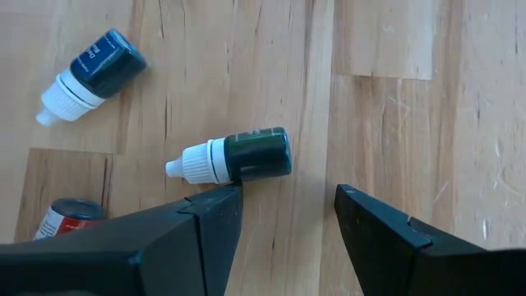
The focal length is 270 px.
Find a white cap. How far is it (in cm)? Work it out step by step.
Pixel: (200, 165)
Edges: (193, 146), (199, 184)
Span in pixels = √((199 - 193)² + (184 - 146)²) = 38 px
Actual span ≈ 1.5 cm
Distance = focal length × actual span / span in pixels = 270 × 1.5 / 38 = 10.7 cm
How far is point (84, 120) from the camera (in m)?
0.122
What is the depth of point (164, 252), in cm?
4.3
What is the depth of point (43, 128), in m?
0.122
